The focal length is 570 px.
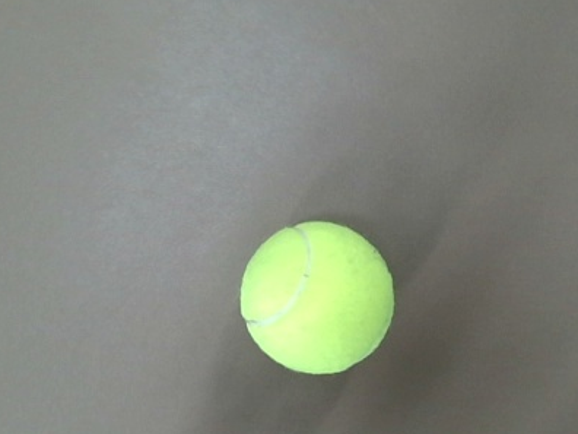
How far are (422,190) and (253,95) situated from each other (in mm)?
90

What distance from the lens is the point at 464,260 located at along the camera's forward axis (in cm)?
26.7

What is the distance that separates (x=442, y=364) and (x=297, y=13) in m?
0.178

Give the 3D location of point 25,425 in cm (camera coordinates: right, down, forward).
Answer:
(-12.9, 10.2, 26.6)

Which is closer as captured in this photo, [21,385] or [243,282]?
[243,282]

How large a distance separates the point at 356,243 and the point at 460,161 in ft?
0.231

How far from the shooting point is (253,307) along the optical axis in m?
0.231

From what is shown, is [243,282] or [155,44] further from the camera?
[155,44]

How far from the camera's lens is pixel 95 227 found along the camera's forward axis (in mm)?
268

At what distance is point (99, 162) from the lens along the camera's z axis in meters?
0.268

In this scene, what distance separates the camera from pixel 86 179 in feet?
0.879

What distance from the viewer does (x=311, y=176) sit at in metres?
0.267

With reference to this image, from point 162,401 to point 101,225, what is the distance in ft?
0.291

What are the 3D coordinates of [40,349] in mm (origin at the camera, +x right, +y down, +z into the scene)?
(-120, 64, 267)

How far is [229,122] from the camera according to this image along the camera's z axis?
0.268 metres

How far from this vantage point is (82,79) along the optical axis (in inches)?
10.51

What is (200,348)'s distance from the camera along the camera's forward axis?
0.875 feet

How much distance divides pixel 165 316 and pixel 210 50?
0.411 feet

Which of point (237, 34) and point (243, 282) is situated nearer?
point (243, 282)

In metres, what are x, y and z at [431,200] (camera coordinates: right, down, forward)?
(0.067, -0.007, 0.267)
